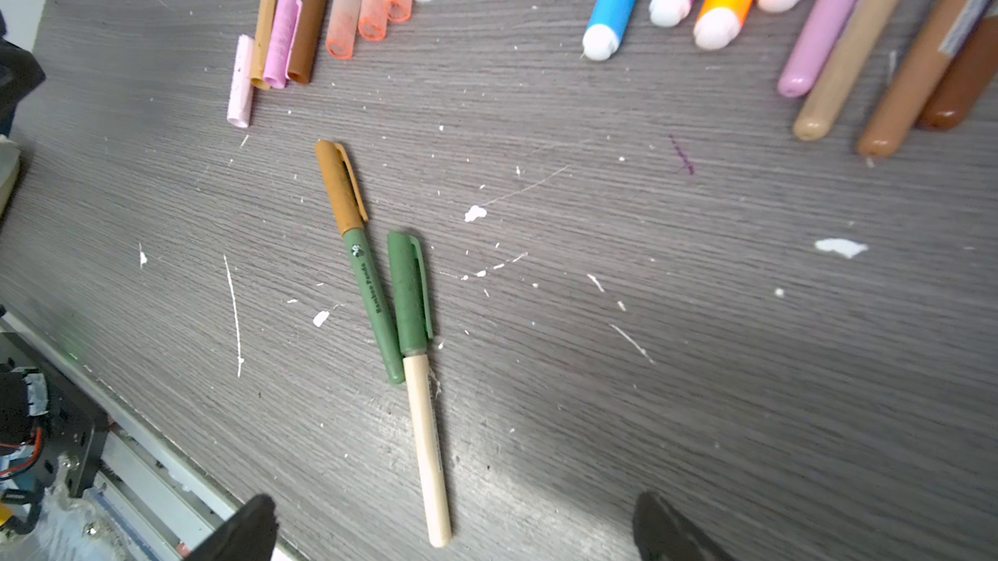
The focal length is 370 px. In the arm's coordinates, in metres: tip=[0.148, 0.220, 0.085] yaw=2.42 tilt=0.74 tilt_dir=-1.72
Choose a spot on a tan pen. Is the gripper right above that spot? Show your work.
Tan pen: pixel (869, 33)
Spot straight below the gripper: (533, 446)
Offset right in the image ≈ 0.118 m
Offset up in the image ≈ 0.134 m
Image right, in the arm's axes = (cos(yaw), sin(yaw)) = (cos(2.42), sin(2.42)) = (-0.751, 0.661)
Image up, in the arm's axes = (-sin(yaw), cos(yaw)) = (-0.661, -0.751)
Move = offset right * image right + offset up * image up = 0.118 * (-0.751, 0.661) + 0.134 * (-0.661, -0.751) = (-0.177, -0.023) m
Goal = tip + move = (0.148, 0.220) + (-0.177, -0.023) = (-0.029, 0.197) m
Distance to move = sqrt((-0.177)^2 + (-0.023)^2) = 0.178 m
Lined up (within 0.02 m)? 0.178 >= 0.02, so no
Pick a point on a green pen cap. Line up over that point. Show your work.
Green pen cap: pixel (405, 248)
Spot straight below the gripper: (533, 446)
Offset right in the image ≈ -0.059 m
Offset up in the image ≈ 0.087 m
Image right, in the arm's axes = (cos(yaw), sin(yaw)) = (cos(2.42), sin(2.42)) = (-0.751, 0.661)
Image up, in the arm's axes = (-sin(yaw), cos(yaw)) = (-0.661, -0.751)
Move = offset right * image right + offset up * image up = -0.059 * (-0.751, 0.661) + 0.087 * (-0.661, -0.751) = (-0.013, -0.104) m
Goal = tip + move = (0.148, 0.220) + (-0.013, -0.104) = (0.135, 0.116) m
Distance to move = sqrt((-0.013)^2 + (-0.104)^2) = 0.105 m
Lined up already (within 0.02 m)? 0.105 >= 0.02, so no
